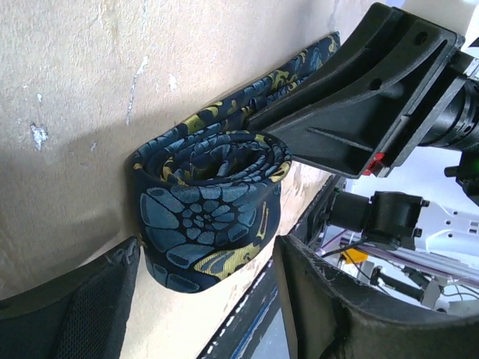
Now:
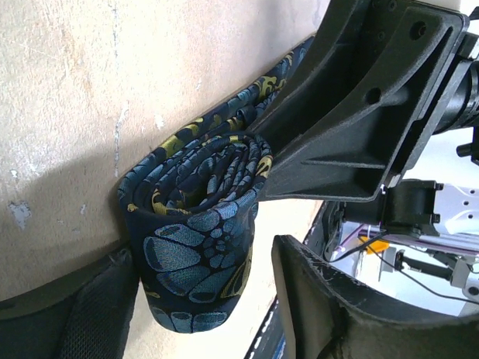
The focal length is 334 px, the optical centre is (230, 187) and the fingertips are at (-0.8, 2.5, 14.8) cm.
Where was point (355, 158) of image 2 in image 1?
[350, 138]
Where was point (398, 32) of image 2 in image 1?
[405, 38]
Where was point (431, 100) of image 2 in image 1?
[421, 99]
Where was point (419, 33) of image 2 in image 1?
[421, 41]
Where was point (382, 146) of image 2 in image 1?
[374, 133]
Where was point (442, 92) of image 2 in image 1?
[435, 101]
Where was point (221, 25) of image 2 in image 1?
[242, 6]
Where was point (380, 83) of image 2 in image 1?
[383, 75]
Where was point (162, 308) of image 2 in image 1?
[148, 257]
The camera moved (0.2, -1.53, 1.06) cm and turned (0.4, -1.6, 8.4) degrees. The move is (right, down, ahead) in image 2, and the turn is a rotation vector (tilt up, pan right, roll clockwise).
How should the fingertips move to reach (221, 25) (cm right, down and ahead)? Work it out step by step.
Match in image 1: (242, 6)
Lens distortion: small
Corrected for the turn = (242, 6) rotated by (-0.4, 1.6, -8.4) degrees = (225, 8)
Parallax in y = 8 − 25 = -17 px
Pixels from centre = 8 − 187 = -179 px
Depth = (focal length × move down − pixels from centre × move ahead) / parallax = (334 × (-1.53) − (-179) × 1.06) / (-17) = (-511.02 − (-189.74)) / (-17) = -321.28 / (-17) = 18.9 cm
Right of the camera = (x − centre x) × depth / focal length = (221 − 230) × 18.9 / 334 = -0.5 cm
Down from the camera = (y − centre y) × depth / focal length = (25 − 187) × 18.9 / 334 = -9.2 cm
Offset = (right, down, depth) − fingertips = (-0.5, -9.2, 18.9) − (-0.8, 2.5, 14.8) = (0.3, -11.7, 4.1) cm
Between the fingers? no
